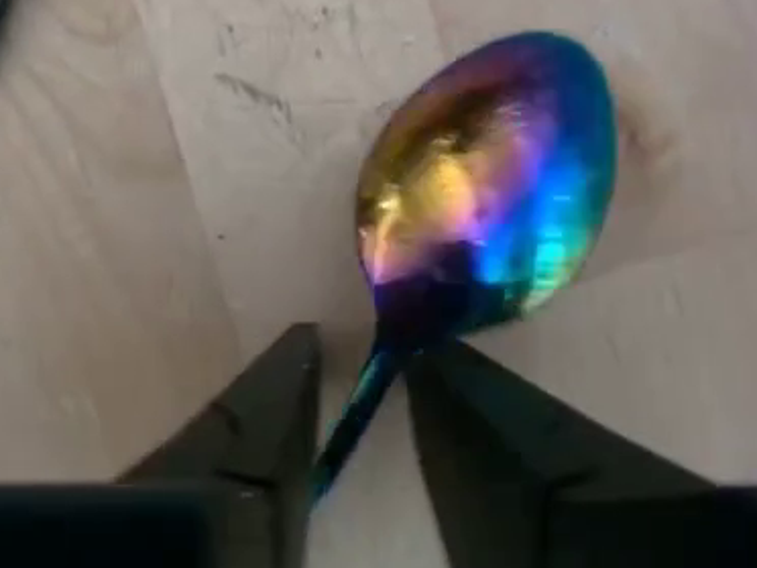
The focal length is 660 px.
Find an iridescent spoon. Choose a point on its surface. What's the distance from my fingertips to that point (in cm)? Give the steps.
Where the fingertips would meet: pixel (360, 347), depth ~ 10.9 cm
Iridescent spoon: pixel (487, 182), depth ~ 8.5 cm
Forward = object depth - fingertip depth = 8.5 - 10.9 = -2.4 cm
Right of the fingertips ~ 1.4 cm
Down from the fingertips ~ -2.5 cm
Distance = sqrt(forward**2 + right**2 + down**2) = sqrt((-2.4)**2 + 1.4**2 + (-2.5)**2) = 3.7 cm
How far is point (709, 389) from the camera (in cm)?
10.4
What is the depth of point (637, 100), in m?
0.10
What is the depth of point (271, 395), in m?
0.08
